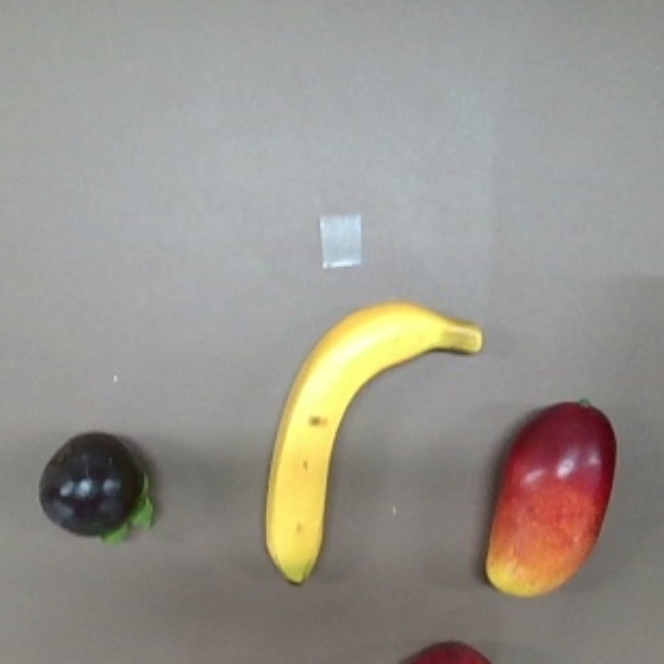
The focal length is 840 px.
Question: Ranked by vertical place in the image, with rank 1 nearest the top edge, which of the banana or the red-and-yellow oval fruit at 564,456 has the lower-numbered rank?
Answer: the banana

Question: To bring the red-and-yellow oval fruit at 564,456 toward the banana, should the gripper drag it rightward in the image?
Answer: no

Question: If someone blew on the red-and-yellow oval fruit at 564,456 from the side facing the middle of the photo, which way would it drift in the image, right or left?
Answer: right

Question: If you pan a magnifier upward starting at the photo's bottom edge, which of the red-and-yellow oval fruit at 564,456 or the banana does it pass over first?
Answer: the red-and-yellow oval fruit

